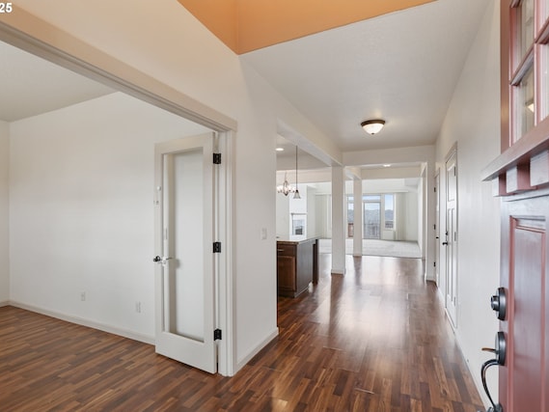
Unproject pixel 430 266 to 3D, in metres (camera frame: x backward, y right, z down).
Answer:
(-5.83, 3.26, 1.27)

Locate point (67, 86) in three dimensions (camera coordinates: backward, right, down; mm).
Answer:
(-3186, -2333, -1347)

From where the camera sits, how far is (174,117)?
9.66ft

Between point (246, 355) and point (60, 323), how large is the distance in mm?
2676

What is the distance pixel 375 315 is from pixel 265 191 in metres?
2.38

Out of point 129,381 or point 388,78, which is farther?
point 388,78

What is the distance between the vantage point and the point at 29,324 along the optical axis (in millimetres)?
3600

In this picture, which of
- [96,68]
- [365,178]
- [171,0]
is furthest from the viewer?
[365,178]

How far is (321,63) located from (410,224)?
13079 millimetres

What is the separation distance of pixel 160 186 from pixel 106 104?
4.85 feet

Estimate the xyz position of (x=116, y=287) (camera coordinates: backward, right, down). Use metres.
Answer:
(-3.31, -1.85, 0.95)

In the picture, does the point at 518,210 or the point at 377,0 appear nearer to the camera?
the point at 518,210

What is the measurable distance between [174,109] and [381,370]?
9.04ft

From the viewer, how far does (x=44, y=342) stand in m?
3.12

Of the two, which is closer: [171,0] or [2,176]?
[171,0]

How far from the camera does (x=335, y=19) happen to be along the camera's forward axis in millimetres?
2142

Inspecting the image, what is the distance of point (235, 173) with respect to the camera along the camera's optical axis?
8.21 feet

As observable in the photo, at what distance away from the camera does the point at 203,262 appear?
8.53 feet

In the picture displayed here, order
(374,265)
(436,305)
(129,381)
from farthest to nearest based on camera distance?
(374,265), (436,305), (129,381)

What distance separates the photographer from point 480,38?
2.10 meters

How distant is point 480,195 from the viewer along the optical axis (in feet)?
6.85

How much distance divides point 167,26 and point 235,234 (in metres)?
1.61

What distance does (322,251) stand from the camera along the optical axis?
416 inches
